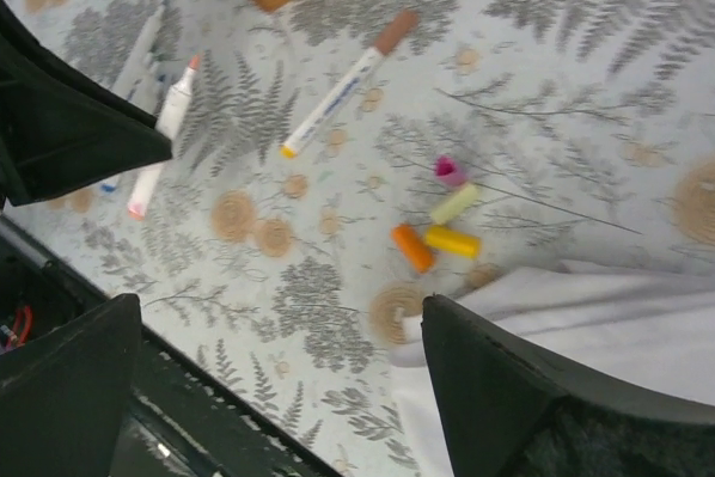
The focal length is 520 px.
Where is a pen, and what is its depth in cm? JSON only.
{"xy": [399, 26], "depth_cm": 32.7}
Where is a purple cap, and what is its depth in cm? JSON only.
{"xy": [448, 173], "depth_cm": 28.7}
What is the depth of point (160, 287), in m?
0.421
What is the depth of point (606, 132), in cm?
27.2
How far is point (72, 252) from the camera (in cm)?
48.0
